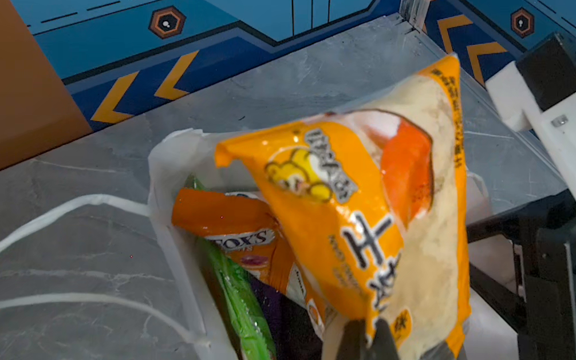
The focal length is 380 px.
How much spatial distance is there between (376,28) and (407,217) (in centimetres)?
66.6

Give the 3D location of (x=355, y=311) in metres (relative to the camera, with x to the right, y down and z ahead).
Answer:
(0.016, 0.027, 0.088)

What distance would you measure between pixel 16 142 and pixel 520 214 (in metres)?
0.59

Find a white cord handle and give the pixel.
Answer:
(39, 225)

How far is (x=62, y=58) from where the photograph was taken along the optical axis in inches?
19.93

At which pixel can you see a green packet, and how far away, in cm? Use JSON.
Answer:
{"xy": [248, 320], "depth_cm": 24.7}

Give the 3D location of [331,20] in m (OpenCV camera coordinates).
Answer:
(0.080, -0.272, 0.670)

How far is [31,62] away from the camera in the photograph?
496 mm

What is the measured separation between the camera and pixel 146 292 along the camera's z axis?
18.77 inches

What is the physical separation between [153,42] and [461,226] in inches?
20.53

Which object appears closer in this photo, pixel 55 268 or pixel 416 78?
pixel 416 78

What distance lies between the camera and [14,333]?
0.47 m

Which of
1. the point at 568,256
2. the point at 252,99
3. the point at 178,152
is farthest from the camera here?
the point at 252,99

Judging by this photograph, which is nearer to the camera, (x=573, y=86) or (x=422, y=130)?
(x=422, y=130)

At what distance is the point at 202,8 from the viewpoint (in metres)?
0.54

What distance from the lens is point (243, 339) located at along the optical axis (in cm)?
24.2

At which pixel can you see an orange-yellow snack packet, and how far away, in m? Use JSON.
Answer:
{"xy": [367, 213], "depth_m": 0.085}

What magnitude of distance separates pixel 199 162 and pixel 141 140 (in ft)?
1.15

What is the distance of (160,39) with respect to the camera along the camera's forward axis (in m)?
0.55

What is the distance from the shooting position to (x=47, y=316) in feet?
1.55
